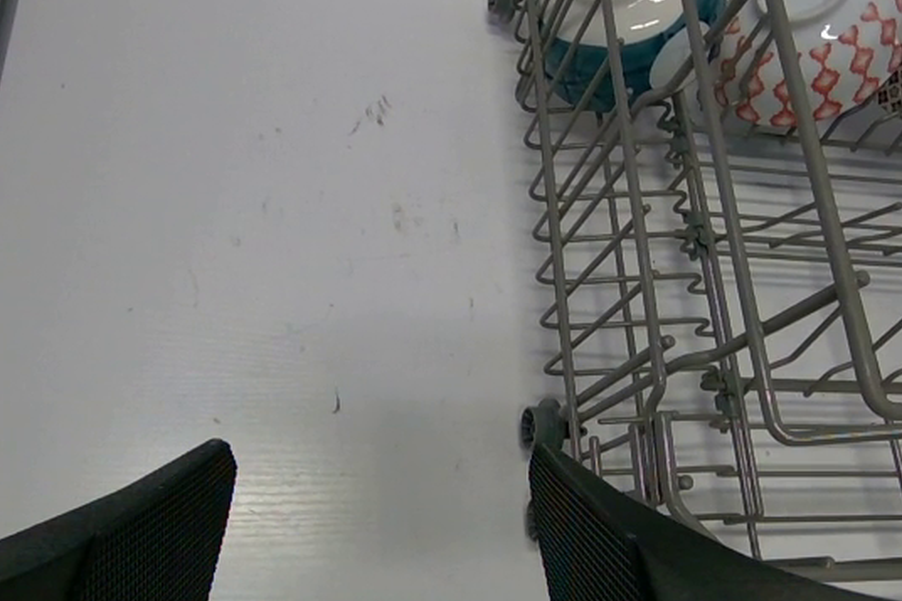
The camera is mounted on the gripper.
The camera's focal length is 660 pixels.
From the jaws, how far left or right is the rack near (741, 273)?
right 0.118 m
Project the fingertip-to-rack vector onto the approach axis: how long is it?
0.087 m
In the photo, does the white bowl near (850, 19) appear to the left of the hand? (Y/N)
N
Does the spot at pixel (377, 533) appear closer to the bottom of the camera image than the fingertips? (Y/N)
Y
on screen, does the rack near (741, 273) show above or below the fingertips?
above
